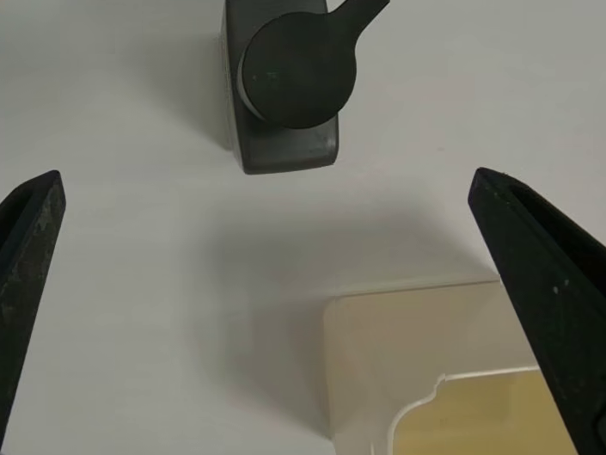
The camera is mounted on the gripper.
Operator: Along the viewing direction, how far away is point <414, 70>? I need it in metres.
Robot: 0.302 metres
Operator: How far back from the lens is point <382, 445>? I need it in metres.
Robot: 0.214 metres
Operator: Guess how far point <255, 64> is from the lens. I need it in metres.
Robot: 0.151 metres
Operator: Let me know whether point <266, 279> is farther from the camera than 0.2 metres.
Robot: yes
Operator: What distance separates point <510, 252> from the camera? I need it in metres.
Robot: 0.118 metres
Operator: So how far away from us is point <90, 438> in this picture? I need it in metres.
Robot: 0.307 metres
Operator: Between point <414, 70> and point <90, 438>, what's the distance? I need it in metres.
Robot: 0.272 metres
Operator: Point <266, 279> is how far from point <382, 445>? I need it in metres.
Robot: 0.118 metres
